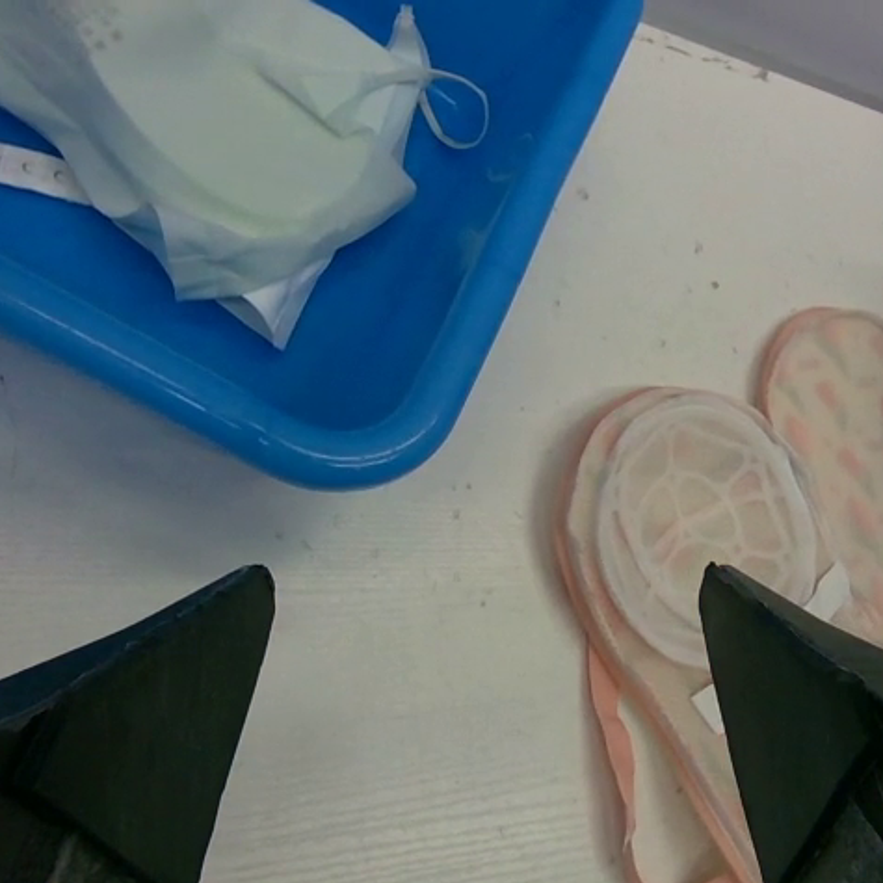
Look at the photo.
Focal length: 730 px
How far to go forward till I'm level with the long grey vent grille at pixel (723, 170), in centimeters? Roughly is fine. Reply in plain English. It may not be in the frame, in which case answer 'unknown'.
unknown
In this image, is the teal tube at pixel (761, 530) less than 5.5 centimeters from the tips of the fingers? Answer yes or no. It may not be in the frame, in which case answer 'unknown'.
unknown
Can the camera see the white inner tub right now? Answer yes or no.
No.
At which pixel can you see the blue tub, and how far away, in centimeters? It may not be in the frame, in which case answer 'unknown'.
(487, 316), 25 centimeters
